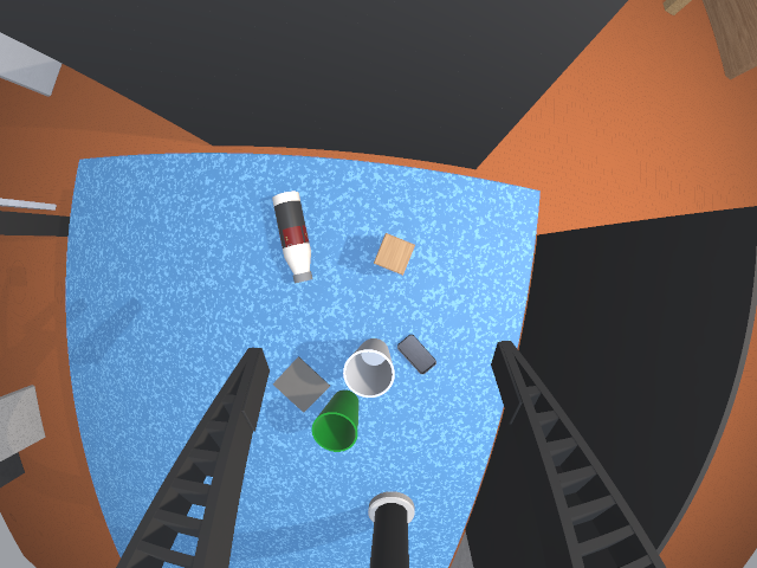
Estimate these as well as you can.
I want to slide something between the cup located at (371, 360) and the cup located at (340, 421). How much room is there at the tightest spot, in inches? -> 1.4
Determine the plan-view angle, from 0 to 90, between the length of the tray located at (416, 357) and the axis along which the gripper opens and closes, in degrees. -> 50
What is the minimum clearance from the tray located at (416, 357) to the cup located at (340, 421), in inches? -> 4.2
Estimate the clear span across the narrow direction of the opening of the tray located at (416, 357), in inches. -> 1.2
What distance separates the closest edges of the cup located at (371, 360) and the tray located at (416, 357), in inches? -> 0.6
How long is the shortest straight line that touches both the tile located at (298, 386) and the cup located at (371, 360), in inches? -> 2.8
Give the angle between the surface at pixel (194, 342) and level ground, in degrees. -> 0
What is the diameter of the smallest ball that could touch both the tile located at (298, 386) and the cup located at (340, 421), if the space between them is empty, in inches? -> 0.6
